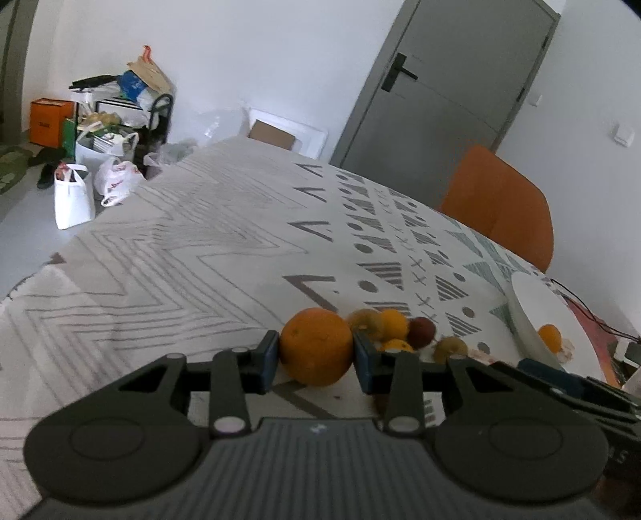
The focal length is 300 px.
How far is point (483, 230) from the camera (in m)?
0.77
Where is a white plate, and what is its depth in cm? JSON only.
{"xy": [535, 306], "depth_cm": 34.3}
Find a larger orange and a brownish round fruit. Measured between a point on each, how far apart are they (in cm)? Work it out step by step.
Larger orange: pixel (317, 349), depth ≈ 13.2 cm
Brownish round fruit: pixel (421, 333), depth ≈ 21.2 cm
Gap across the image ≈ 7.9 cm
Depth gap = 21.2 - 13.2 = 8.0 cm
Distance = sqrt(gap across the image^2 + depth gap^2) = sqrt(7.9^2 + 8.0^2) = 11.2 cm
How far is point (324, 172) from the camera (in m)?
0.43
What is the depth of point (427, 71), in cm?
126.6
